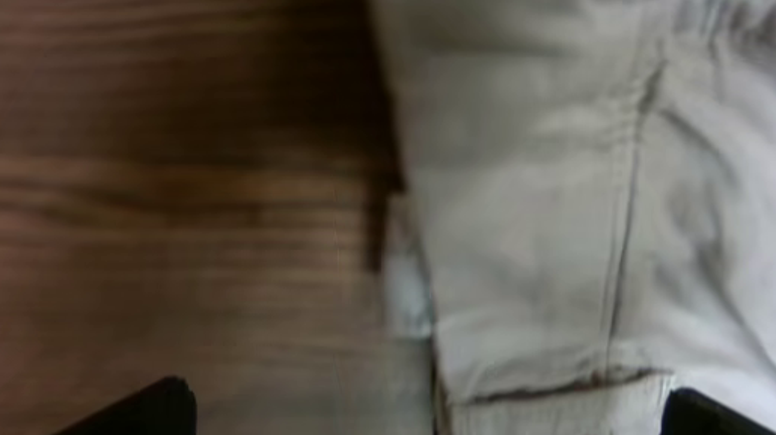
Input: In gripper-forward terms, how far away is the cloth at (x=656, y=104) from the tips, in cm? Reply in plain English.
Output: Something like 6.8 centimetres.
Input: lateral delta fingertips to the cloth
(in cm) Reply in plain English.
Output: For the cloth: 6.4 centimetres to the right.
